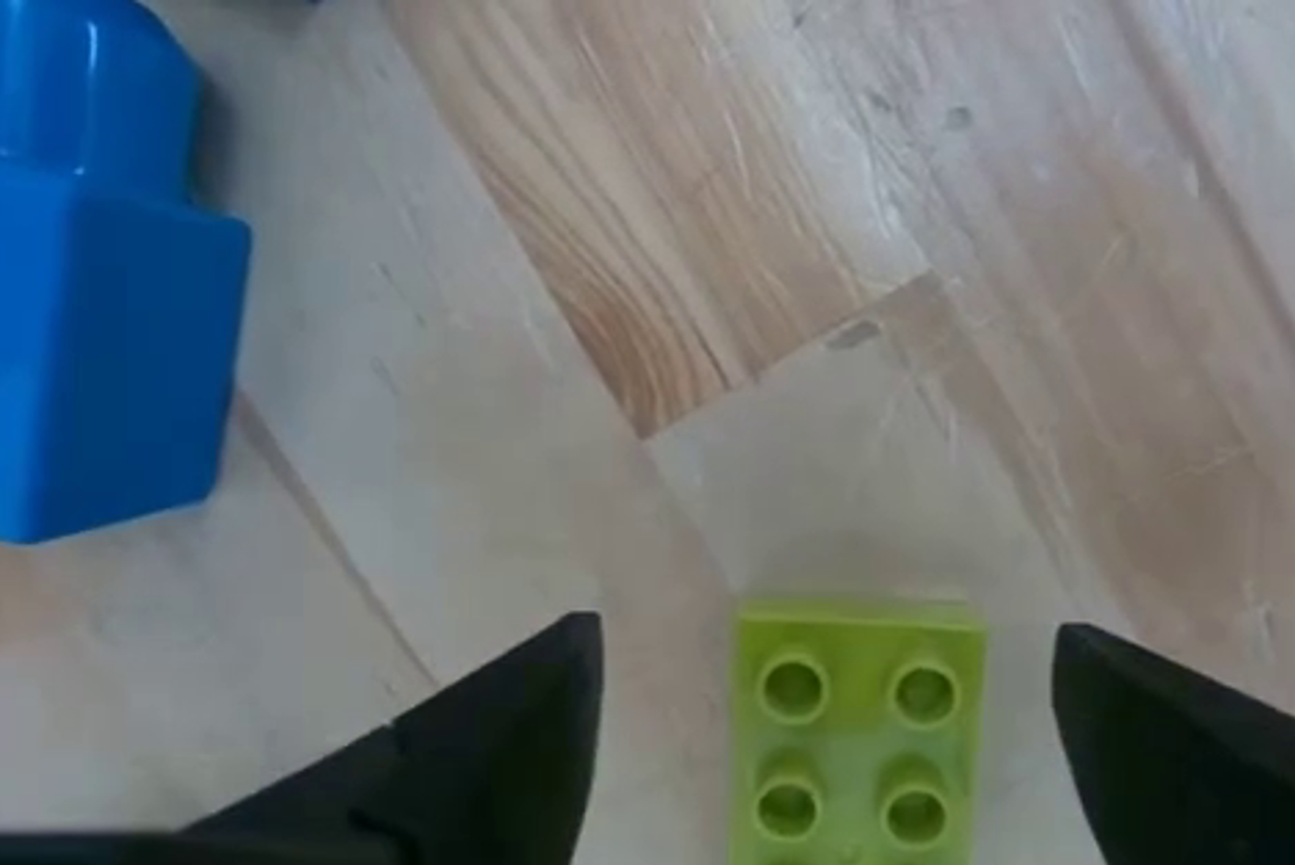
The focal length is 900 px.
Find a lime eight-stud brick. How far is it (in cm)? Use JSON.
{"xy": [860, 675], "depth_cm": 11.3}
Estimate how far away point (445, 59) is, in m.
0.113
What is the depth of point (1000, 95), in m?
0.109
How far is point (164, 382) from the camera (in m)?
0.108
